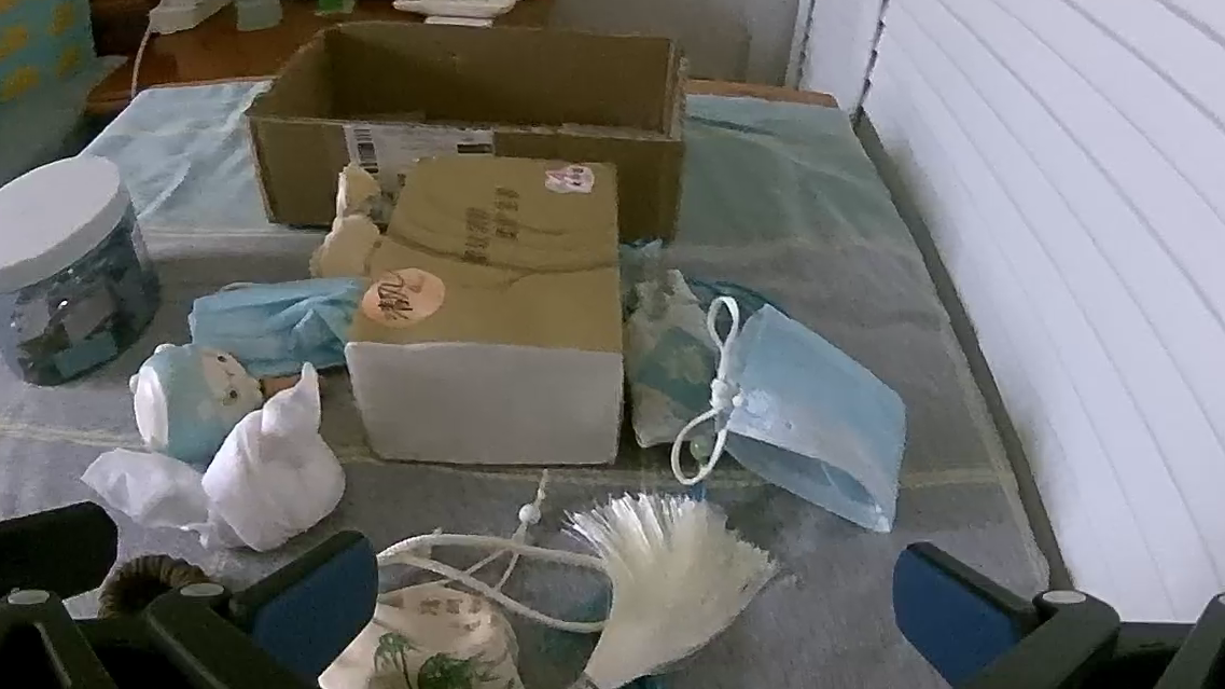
Measured against the white tassel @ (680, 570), the blue mask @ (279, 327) falls to the left in the image.
For the cardboard box @ (483, 352) to get to the blue mask, it must be dragged across the image to the left.
In image terms, the vertical direction the white tassel must move to reach the cardboard box @ (483, 352) is up.
In this shot, the vertical image direction of the blue mask with respect to the white tassel is up.
